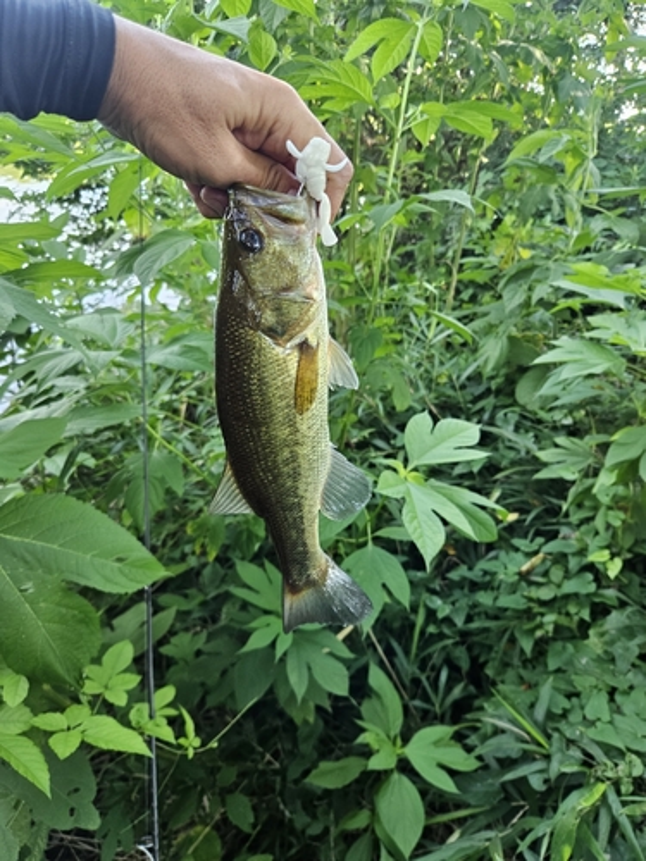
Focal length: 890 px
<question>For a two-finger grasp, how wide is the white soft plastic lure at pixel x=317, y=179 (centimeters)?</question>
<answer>2.9</answer>
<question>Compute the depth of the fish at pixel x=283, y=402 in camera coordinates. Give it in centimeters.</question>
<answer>58.2</answer>
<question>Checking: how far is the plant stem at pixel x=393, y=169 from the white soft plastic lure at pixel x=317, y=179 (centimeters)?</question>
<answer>27.9</answer>
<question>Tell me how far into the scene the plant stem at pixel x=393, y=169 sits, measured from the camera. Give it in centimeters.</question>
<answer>79.7</answer>
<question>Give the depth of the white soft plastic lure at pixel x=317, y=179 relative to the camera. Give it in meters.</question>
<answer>0.540</answer>
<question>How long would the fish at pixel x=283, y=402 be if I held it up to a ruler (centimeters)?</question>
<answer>28.5</answer>
